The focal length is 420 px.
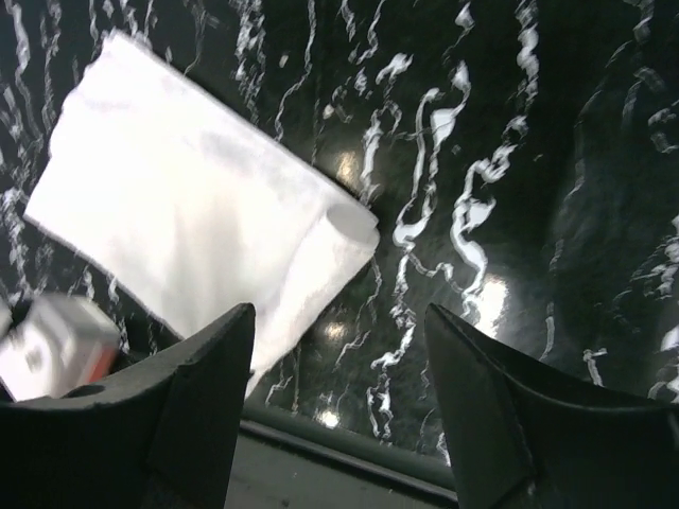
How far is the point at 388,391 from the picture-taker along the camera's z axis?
329 mm

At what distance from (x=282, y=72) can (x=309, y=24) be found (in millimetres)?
36

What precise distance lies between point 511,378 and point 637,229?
0.216 meters

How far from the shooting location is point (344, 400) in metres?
0.346

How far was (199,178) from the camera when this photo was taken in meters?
0.323

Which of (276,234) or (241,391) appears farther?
(276,234)

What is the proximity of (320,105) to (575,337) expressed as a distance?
0.761 feet

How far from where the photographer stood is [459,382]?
10.7 cm

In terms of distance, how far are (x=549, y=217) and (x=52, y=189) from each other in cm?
41.7

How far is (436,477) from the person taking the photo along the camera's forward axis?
0.336 m

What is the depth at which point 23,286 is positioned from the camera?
0.463 metres

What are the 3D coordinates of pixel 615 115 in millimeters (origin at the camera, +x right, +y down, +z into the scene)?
(153, -81, 232)

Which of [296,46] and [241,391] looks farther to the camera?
[296,46]

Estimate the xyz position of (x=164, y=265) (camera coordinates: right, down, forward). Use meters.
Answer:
(-0.154, 0.006, 0.357)

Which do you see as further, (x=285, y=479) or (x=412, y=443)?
(x=285, y=479)

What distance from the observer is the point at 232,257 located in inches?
13.13

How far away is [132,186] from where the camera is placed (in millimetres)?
348
